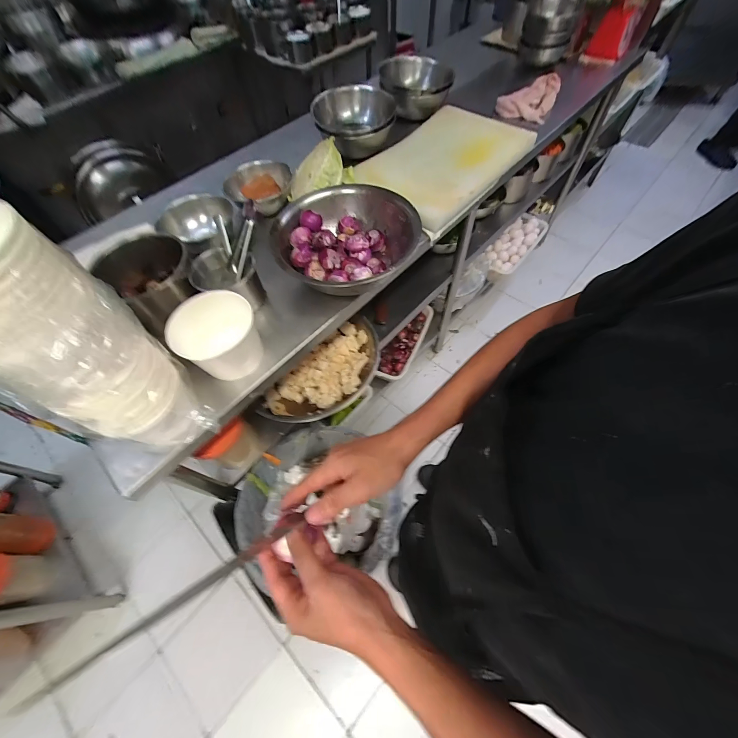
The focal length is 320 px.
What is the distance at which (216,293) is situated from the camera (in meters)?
0.542

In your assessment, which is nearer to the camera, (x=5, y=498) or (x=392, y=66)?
(x=392, y=66)

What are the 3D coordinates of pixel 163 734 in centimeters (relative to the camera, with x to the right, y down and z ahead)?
(-60.6, 108.1, 94.7)

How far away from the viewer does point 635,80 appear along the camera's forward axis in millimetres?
1566

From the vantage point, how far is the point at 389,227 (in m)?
0.701

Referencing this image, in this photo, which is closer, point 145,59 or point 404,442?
point 404,442

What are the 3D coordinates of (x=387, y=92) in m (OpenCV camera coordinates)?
(0.051, -0.773, 0.898)

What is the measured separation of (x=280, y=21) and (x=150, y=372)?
1.486 meters

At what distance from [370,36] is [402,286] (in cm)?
136.4

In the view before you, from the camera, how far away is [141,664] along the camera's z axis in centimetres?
102.0

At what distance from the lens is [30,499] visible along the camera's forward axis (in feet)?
3.861

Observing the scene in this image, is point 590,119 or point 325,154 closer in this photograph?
point 325,154

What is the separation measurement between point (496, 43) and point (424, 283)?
1092 millimetres

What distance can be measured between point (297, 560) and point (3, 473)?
4.727 feet

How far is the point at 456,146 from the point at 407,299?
43.7 centimetres

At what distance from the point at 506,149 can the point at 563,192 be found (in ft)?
3.563

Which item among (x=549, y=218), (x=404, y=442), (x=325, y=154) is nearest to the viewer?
(x=404, y=442)

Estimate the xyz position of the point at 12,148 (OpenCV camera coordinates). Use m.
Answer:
(-1.180, -0.730, 1.060)

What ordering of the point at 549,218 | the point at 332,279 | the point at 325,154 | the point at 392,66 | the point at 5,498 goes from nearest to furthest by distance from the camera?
the point at 332,279 → the point at 325,154 → the point at 392,66 → the point at 5,498 → the point at 549,218

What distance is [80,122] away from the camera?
46.53 inches

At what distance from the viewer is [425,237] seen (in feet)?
2.464

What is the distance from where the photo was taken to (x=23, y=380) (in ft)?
1.040

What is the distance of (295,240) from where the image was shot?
2.149 ft
